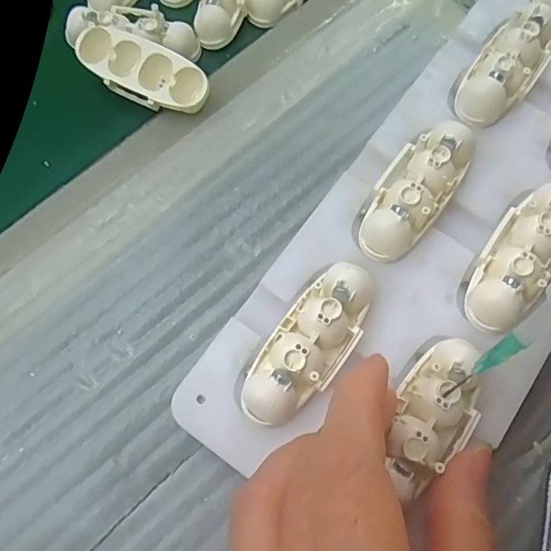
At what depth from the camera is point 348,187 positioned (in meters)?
0.211

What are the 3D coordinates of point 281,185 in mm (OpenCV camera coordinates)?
(3, -39, 233)

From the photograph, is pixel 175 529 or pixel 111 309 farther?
pixel 111 309

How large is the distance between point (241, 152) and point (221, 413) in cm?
11.5

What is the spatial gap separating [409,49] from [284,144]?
0.268ft

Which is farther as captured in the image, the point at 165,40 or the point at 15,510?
the point at 165,40

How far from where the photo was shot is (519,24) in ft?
0.736

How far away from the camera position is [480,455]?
0.164m

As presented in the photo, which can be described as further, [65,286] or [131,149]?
[131,149]

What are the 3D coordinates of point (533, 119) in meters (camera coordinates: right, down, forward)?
(0.108, -0.065, 0.225)

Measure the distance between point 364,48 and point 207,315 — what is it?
0.495 feet

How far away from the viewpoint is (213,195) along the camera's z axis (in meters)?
0.230

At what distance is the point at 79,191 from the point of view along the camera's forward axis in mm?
233

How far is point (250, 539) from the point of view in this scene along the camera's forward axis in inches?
5.43

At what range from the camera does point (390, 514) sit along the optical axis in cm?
11.9

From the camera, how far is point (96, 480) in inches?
7.45

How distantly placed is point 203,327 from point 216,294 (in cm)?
1.4

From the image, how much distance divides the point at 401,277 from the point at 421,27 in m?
0.140

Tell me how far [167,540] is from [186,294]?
88mm

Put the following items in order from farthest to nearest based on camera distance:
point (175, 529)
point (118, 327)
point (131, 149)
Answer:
point (131, 149) > point (118, 327) > point (175, 529)

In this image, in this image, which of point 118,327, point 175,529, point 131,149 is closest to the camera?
point 175,529

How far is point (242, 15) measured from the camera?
0.262 meters

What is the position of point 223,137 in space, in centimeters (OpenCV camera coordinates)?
(-2.3, -6.2, 24.0)
